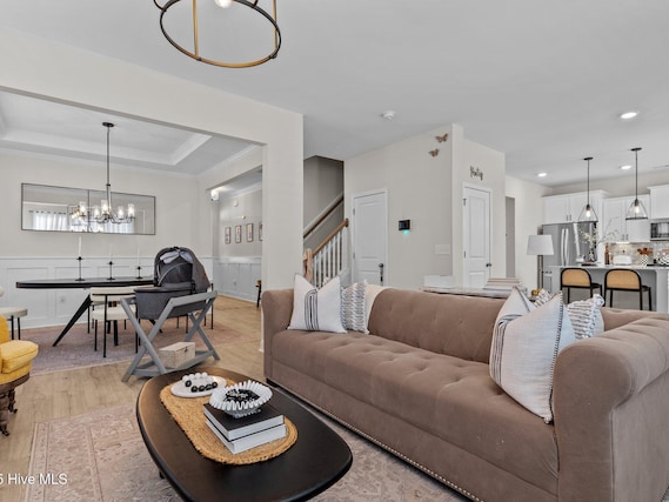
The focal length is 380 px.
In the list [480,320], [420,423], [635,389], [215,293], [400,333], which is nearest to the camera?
[635,389]

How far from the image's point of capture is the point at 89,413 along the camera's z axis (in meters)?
2.60

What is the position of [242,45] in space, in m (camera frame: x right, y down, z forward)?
(-0.74, -1.67, 3.06)

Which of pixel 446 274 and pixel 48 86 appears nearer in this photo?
pixel 48 86

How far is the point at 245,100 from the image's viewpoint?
4.09 metres

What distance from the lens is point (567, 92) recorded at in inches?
156

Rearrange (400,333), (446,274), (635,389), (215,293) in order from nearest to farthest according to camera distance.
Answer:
(635,389) < (400,333) < (215,293) < (446,274)

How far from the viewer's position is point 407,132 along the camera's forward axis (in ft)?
17.0

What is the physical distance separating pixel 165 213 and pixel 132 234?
710 millimetres

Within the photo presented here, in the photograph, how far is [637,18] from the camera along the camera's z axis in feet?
8.90

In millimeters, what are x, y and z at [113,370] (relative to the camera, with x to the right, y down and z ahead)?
(-2075, 1127, 3550)

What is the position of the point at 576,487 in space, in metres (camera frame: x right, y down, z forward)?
(0.83, 0.81, 1.29)

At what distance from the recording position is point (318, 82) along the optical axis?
3.74 m

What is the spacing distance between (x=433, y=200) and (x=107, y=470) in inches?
176

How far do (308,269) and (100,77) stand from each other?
3186mm

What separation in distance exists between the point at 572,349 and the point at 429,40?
265 centimetres

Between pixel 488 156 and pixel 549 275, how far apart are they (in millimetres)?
3315

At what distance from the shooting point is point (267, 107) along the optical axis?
14.0 ft

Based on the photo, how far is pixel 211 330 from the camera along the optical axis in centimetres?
536

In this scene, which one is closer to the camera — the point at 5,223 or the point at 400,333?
the point at 400,333

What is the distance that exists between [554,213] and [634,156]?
249 centimetres

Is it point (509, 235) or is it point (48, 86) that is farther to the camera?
point (509, 235)

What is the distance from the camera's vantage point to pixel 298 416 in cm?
158
